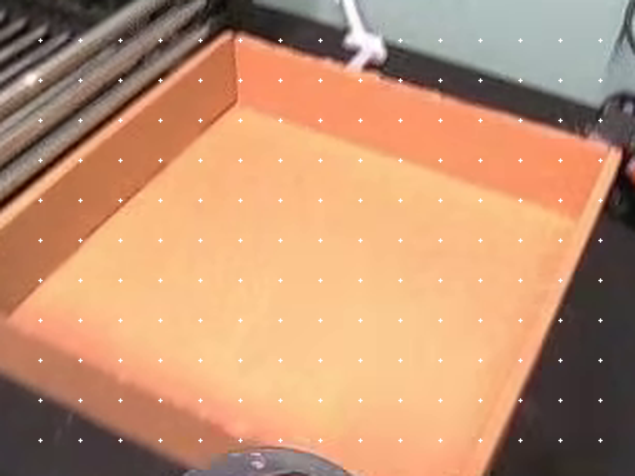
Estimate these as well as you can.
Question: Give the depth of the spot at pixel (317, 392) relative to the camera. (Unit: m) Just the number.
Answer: 0.297

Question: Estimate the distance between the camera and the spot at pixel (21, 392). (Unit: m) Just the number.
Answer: 0.298

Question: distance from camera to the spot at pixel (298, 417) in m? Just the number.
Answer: 0.289

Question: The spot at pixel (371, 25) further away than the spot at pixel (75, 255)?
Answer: Yes

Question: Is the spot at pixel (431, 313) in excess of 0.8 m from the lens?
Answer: No

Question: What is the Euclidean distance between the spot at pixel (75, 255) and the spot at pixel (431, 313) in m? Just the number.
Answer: 0.151

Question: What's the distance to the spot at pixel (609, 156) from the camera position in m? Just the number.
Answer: 0.344

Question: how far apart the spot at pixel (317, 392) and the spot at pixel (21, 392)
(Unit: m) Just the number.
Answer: 0.108

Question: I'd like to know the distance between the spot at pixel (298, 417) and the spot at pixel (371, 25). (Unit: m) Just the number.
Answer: 0.288

